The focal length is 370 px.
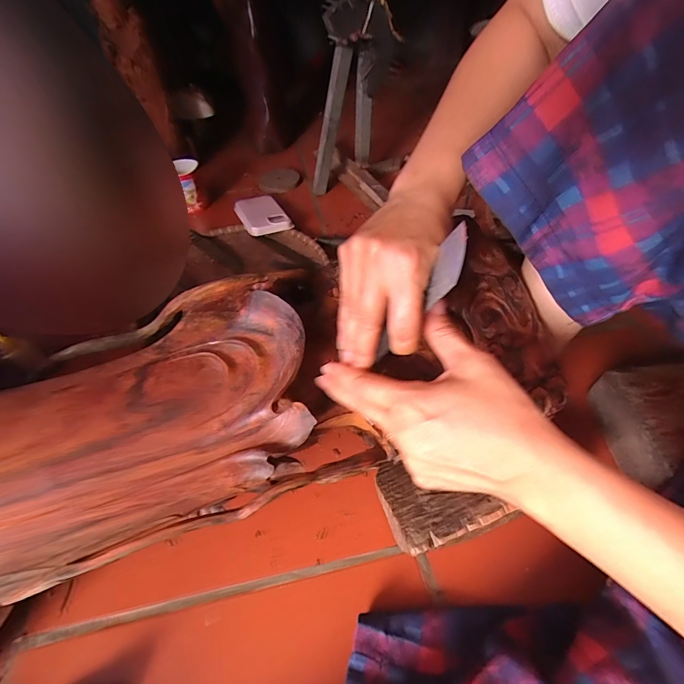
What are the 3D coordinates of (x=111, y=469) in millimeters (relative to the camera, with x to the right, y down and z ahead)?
(-168, 93, 268)

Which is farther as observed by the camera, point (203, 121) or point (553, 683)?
point (203, 121)

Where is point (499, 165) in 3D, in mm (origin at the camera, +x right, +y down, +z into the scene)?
(102, -114, 237)

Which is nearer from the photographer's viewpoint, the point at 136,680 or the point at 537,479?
the point at 537,479

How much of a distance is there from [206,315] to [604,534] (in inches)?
12.99

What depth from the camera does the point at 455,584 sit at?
364 mm

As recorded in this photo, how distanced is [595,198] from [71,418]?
40.5 cm

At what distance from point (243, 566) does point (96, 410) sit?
228 millimetres

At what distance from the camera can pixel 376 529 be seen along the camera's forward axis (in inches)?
15.81

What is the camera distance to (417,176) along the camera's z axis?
27.2 centimetres

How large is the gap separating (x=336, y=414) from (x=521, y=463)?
0.170m

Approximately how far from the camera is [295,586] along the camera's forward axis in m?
0.374

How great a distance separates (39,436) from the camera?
10.46 inches

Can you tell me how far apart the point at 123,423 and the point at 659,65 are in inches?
15.65

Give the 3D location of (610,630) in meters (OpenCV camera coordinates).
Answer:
(0.174, 0.187, 0.238)

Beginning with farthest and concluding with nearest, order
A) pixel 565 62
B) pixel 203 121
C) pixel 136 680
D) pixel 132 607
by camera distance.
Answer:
pixel 203 121 > pixel 132 607 > pixel 136 680 > pixel 565 62

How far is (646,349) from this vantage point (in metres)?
0.474

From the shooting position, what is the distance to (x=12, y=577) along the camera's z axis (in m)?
0.256

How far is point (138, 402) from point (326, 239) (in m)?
0.505

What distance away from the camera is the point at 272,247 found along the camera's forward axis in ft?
2.327

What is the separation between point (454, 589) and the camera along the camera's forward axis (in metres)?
0.360

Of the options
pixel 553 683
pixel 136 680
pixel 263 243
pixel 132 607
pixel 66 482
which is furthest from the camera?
pixel 263 243

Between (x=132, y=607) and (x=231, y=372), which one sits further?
(x=132, y=607)
